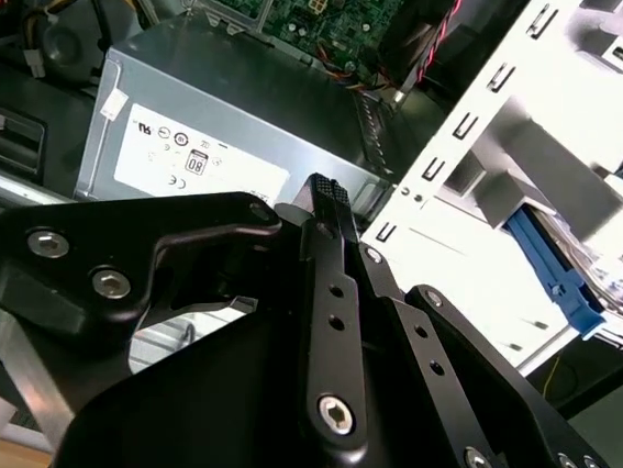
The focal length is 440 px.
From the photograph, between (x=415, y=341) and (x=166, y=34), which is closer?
(x=415, y=341)

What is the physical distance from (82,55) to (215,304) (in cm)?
30.4

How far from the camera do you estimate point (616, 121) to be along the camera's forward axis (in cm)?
34.7

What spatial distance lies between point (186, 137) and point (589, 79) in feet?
0.999

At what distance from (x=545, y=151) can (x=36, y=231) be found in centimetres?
33.3

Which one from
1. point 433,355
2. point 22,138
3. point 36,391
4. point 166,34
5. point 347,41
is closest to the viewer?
point 36,391

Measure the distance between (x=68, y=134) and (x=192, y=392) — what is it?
27.8 centimetres

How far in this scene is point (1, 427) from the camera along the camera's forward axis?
0.384 meters

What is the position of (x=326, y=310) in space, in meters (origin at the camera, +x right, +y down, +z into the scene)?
(0.003, 0.015, 0.086)

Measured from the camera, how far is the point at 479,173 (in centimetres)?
33.3

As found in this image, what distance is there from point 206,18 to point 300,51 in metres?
0.069

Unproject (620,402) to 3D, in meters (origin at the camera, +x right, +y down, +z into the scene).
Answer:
(1.201, 0.657, 1.718)

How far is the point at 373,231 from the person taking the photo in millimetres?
210

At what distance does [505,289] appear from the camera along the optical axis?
17.94 inches

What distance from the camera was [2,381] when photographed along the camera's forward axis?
0.253 feet

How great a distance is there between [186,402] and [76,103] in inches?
12.77

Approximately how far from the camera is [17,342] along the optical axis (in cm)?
6.9

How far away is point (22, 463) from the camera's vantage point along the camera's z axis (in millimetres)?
889

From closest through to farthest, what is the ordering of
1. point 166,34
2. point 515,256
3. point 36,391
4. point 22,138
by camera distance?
point 36,391, point 22,138, point 166,34, point 515,256

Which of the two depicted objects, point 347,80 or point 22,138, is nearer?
point 22,138

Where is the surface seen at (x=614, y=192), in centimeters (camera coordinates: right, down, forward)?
(17.0, -2.3, 24.7)

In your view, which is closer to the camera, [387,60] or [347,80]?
[387,60]

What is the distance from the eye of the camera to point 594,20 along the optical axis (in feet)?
1.003
